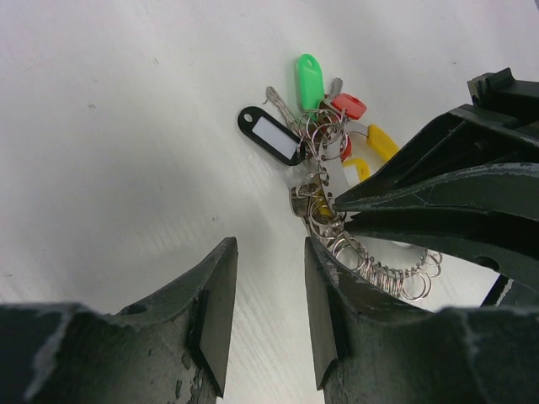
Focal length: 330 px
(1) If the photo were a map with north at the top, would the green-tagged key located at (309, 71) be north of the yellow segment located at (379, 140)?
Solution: yes
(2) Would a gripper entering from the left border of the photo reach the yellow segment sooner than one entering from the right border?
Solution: no
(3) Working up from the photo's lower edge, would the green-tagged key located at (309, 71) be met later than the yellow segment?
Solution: yes
